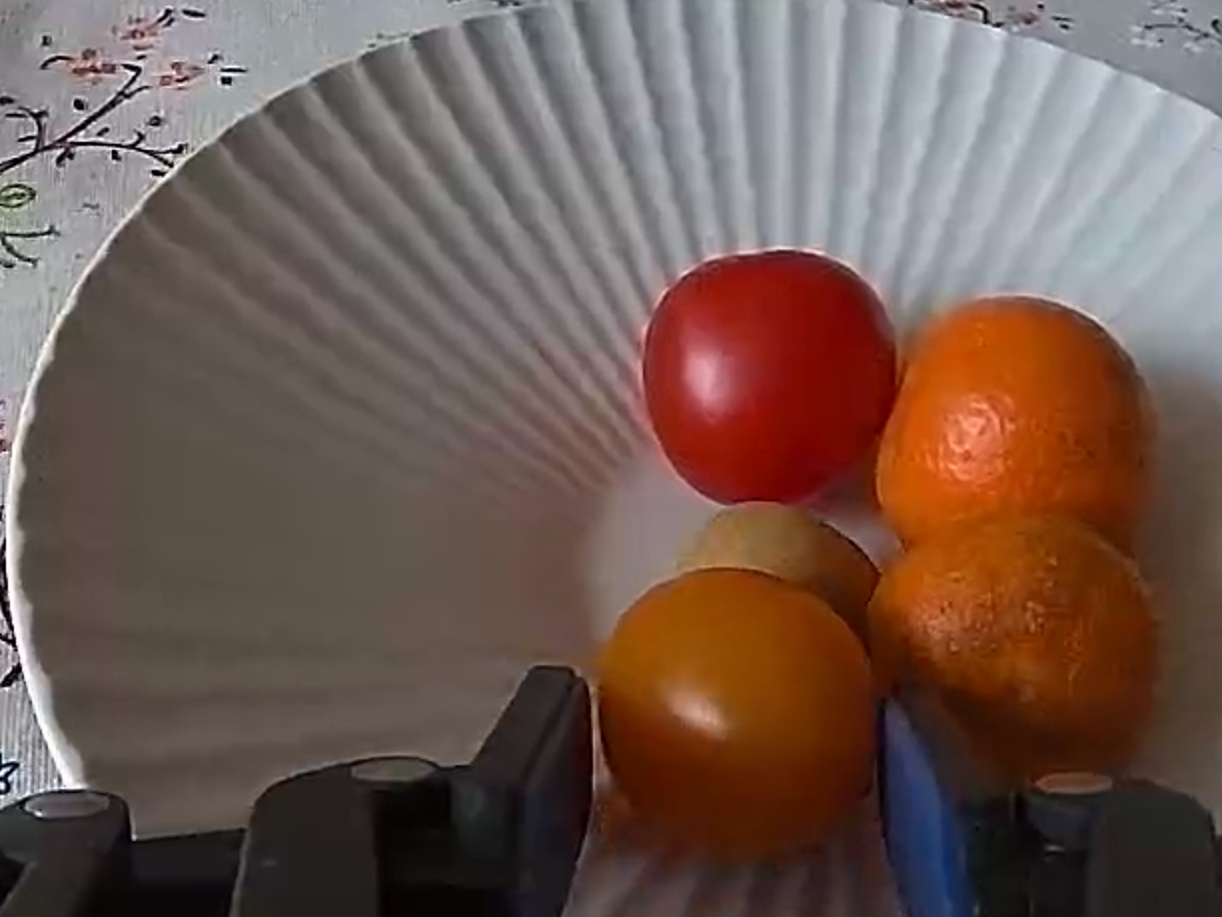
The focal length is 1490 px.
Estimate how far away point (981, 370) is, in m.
0.195
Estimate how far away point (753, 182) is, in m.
0.250
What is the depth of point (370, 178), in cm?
22.4
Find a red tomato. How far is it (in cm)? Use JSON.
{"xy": [769, 372], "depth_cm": 20.5}
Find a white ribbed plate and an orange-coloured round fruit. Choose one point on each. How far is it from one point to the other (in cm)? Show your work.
White ribbed plate: at (380, 282), depth ≈ 21.6 cm
Orange-coloured round fruit: at (739, 712), depth ≈ 15.3 cm
Gap across the image ≈ 7.2 cm
Depth gap = 21.6 − 15.3 = 6.3 cm
Straight-line distance = √(gap across the image² + depth gap²) = √(7.2² + 6.3²) = 9.6 cm
